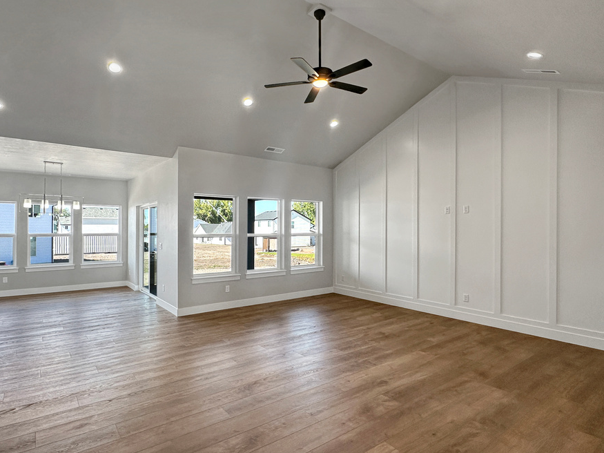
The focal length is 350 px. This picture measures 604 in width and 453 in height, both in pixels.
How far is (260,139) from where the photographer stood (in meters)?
6.02

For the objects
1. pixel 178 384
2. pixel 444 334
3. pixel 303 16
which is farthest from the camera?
pixel 444 334

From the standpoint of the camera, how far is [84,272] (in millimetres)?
8018

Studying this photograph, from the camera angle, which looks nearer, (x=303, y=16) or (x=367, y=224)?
(x=303, y=16)

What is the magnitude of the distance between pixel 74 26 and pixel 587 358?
6.47m

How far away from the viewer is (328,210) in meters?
7.87

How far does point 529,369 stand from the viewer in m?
3.73

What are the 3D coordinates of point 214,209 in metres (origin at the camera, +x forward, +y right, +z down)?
(6.36, -1.62, -0.30)

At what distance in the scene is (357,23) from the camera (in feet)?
13.6

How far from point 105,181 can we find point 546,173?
876cm

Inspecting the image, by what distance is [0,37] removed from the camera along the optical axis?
10.6 ft

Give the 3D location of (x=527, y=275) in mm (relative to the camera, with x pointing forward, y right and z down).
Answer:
(5005, 3125, 685)

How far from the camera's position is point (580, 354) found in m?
4.22

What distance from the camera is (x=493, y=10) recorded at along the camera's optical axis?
3.14m

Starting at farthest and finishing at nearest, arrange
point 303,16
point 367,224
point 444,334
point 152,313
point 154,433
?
1. point 367,224
2. point 152,313
3. point 444,334
4. point 303,16
5. point 154,433

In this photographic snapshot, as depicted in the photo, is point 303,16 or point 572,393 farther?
point 303,16

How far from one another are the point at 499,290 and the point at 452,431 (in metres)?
3.31

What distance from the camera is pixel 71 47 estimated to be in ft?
11.5

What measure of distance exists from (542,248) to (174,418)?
4.94m

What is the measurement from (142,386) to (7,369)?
1619 millimetres

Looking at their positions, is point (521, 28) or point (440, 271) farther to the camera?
point (440, 271)

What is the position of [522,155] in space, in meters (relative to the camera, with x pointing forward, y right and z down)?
(5.08, 3.08, -0.99)

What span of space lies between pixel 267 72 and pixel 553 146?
3.87 meters
